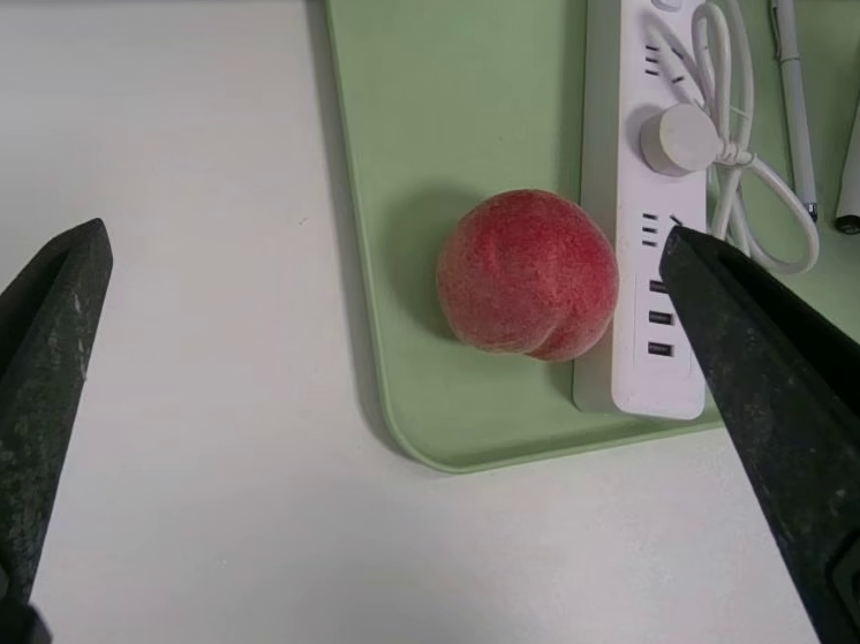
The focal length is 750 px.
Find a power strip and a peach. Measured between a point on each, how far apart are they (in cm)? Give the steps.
Power strip: at (636, 377), depth ≈ 32.1 cm
Peach: at (525, 271), depth ≈ 27.8 cm
Gap across the image ≈ 7.6 cm
Depth gap = 32.1 - 27.8 = 4.3 cm
Distance = sqrt(gap across the image^2 + depth gap^2) = sqrt(7.6^2 + 4.3^2) = 8.7 cm
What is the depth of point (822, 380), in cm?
8.7
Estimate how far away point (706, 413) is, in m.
0.359
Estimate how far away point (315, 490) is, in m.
0.312
